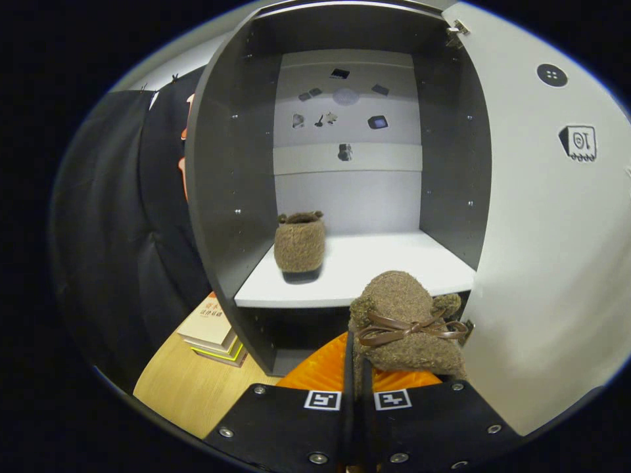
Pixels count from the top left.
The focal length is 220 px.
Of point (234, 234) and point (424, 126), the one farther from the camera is point (424, 126).
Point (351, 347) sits 0.11m from the camera.
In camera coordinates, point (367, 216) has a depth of 0.49m.
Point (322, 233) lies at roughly 0.30m from the camera.
